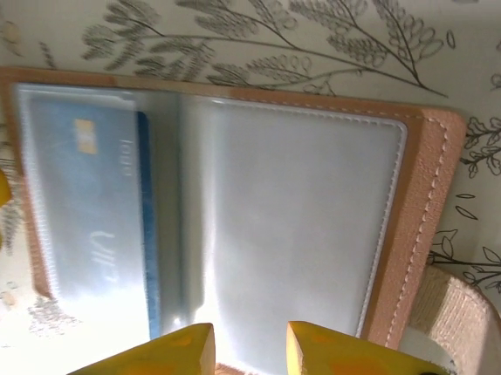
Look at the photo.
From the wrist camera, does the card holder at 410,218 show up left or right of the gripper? right
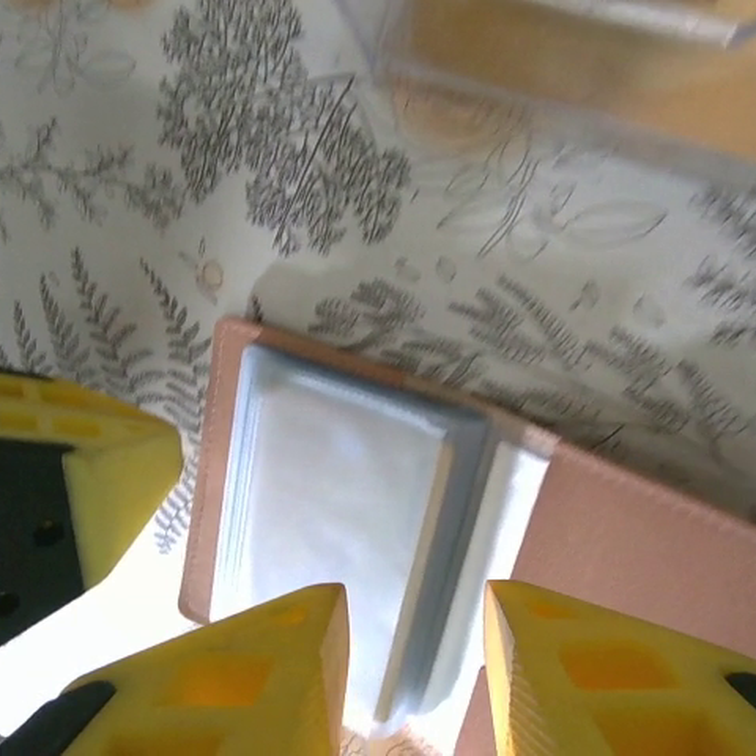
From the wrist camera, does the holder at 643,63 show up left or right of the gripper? right
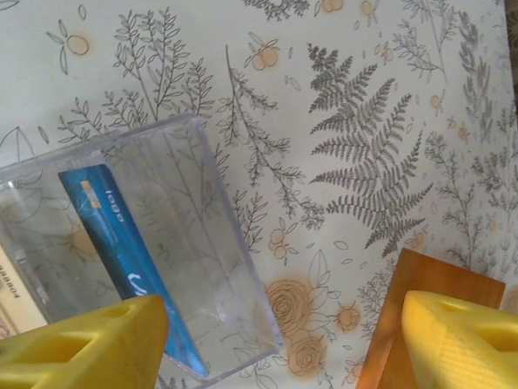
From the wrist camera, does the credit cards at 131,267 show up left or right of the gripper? left
